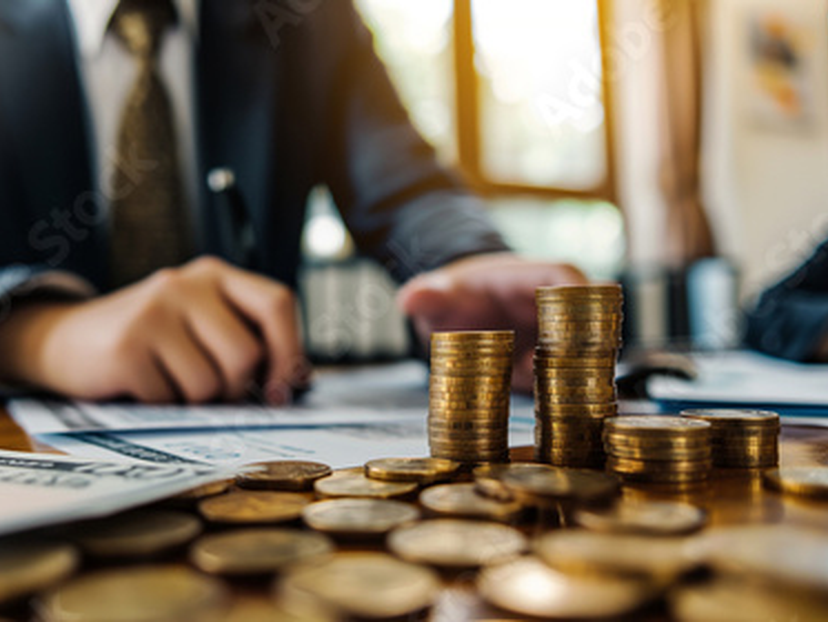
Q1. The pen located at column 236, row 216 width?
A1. about 0.8 cm

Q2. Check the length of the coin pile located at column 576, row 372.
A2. about 3.8 cm

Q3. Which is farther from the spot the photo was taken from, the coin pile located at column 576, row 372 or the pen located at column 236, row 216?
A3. the pen

